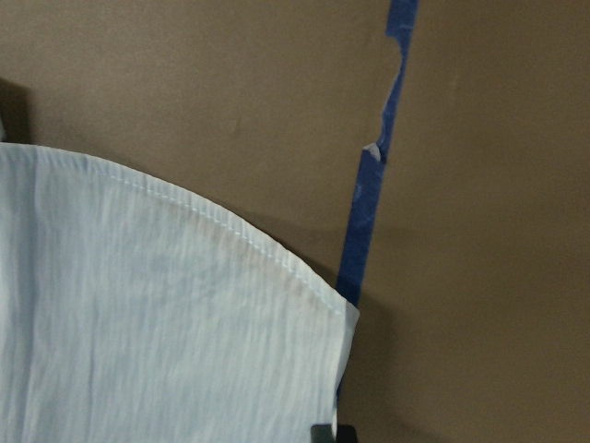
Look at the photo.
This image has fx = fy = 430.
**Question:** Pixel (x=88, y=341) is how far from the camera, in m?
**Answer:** about 0.197 m

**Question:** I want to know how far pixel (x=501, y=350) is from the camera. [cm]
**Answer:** about 16.0 cm

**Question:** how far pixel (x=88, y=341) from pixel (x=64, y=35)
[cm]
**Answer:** about 14.0 cm

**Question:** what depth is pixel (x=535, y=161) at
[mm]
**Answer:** about 152 mm

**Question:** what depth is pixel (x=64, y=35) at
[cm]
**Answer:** about 19.3 cm

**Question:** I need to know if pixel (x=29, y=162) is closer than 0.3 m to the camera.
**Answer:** yep

